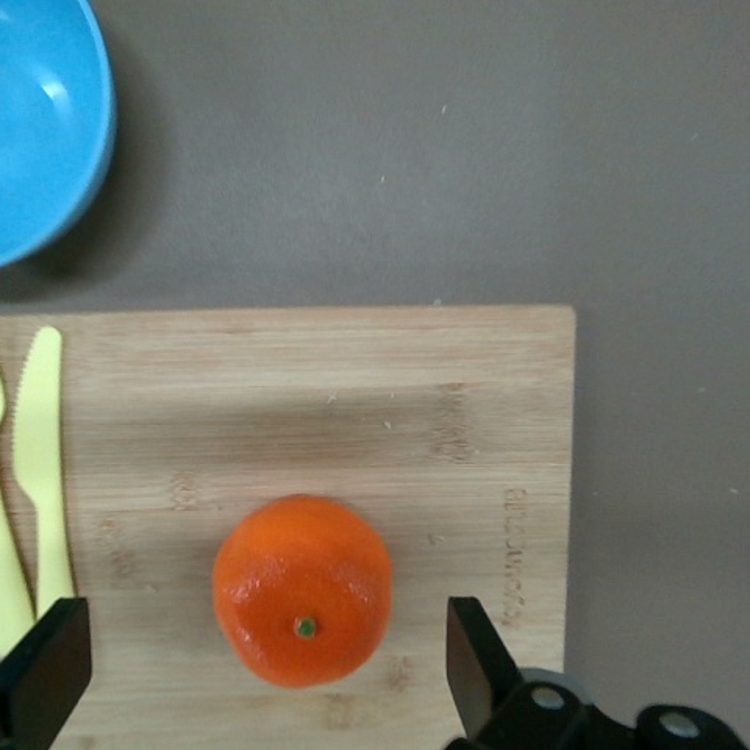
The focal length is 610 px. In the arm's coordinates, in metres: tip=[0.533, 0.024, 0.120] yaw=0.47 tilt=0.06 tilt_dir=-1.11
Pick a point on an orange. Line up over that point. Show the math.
Orange: at (303, 591)
Spot straight below the gripper: (284, 494)
Offset right in the image ≈ 0.008 m
Offset up in the image ≈ -0.026 m
Image right, in the arm's axes = (cos(yaw), sin(yaw)) = (cos(0.47), sin(0.47)) = (0.892, 0.453)
Image up, in the arm's axes = (-sin(yaw), cos(yaw)) = (-0.453, 0.892)
Move = offset right × image right + offset up × image up = 0.008 × (0.892, 0.453) + (-0.026) × (-0.453, 0.892) = (0.019, -0.020) m
New position = tip + move = (0.533, 0.024) + (0.019, -0.020) = (0.552, 0.004) m
Distance to move = √(0.019² + (-0.020)²) = 0.028 m
Lined up before moving (within 0.02 m)? 0.028 ≥ 0.02, so no
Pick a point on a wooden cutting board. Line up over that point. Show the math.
Wooden cutting board: at (428, 407)
Spot straight below the gripper: (284, 494)
Offset right in the image ≈ 0.066 m
Offset up in the image ≈ 0.033 m
Image right, in the arm's axes = (cos(yaw), sin(yaw)) = (cos(0.47), sin(0.47)) = (0.892, 0.453)
Image up, in the arm's axes = (-sin(yaw), cos(yaw)) = (-0.453, 0.892)
Move = offset right × image right + offset up × image up = 0.066 × (0.892, 0.453) + 0.033 × (-0.453, 0.892) = (0.044, 0.059) m
New position = tip + move = (0.533, 0.024) + (0.044, 0.059) = (0.577, 0.083) m
Distance to move = √(0.044² + 0.059²) = 0.074 m
Lined up before moving (within 0.02 m)? 0.074 ≥ 0.02, so no
